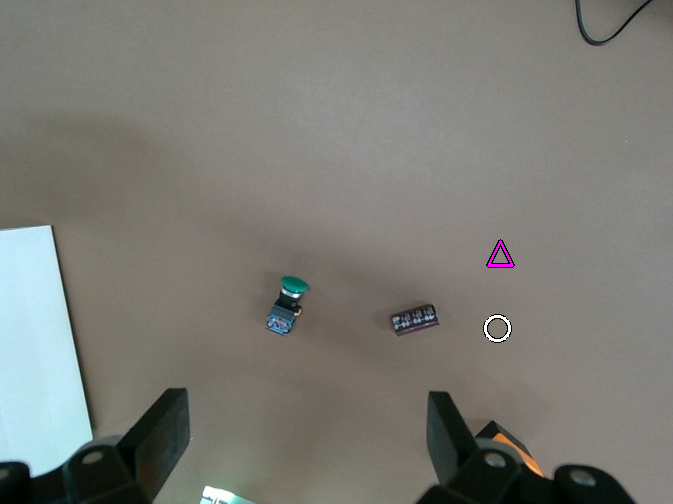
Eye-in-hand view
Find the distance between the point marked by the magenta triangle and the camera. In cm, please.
56.2cm

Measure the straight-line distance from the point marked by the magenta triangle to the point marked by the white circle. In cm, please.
10.9cm

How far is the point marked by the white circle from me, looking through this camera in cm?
58.2cm

